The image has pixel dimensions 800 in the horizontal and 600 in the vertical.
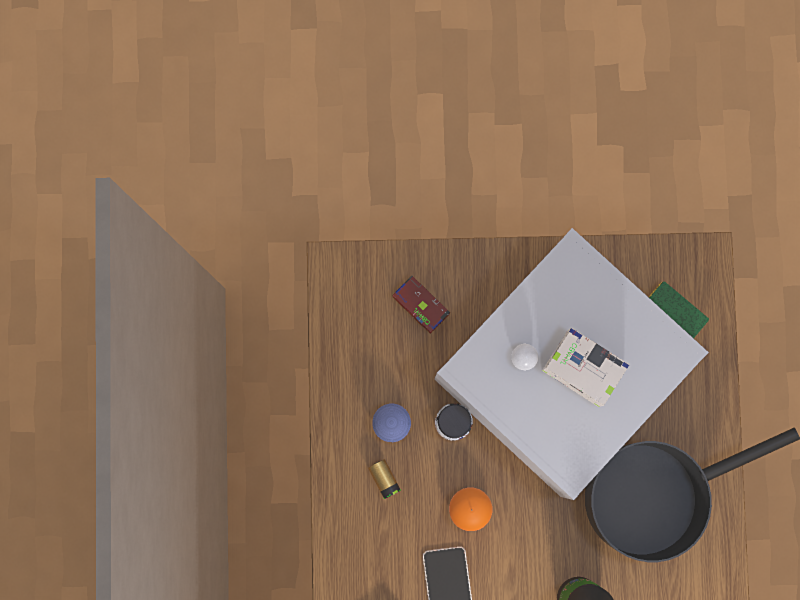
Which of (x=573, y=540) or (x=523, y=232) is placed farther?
(x=523, y=232)

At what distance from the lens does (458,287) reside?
2.611 metres

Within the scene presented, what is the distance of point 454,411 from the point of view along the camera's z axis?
249.3 cm

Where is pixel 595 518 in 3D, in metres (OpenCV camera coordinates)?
(0.324, 0.362, 2.455)

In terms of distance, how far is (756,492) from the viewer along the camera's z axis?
3342mm

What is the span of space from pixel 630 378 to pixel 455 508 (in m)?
0.378

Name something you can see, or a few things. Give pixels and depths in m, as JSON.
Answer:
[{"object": "box", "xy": [585, 367], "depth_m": 2.334}, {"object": "pot", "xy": [660, 497], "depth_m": 2.568}]

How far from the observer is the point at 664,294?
8.430 feet

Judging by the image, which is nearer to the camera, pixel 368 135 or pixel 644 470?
pixel 644 470

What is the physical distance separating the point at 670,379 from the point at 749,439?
1.039 metres

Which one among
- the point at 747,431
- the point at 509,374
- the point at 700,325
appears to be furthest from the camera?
the point at 747,431

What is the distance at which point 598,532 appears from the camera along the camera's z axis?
2.496 meters

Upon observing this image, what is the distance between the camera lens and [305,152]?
3426mm

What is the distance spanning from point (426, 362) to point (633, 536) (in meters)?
0.467

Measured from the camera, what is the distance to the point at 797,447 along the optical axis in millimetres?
3353

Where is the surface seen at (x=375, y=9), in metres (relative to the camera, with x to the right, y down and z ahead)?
(-0.057, -0.679, 3.461)

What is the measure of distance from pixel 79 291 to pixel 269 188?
494 millimetres

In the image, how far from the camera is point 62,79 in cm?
344.4
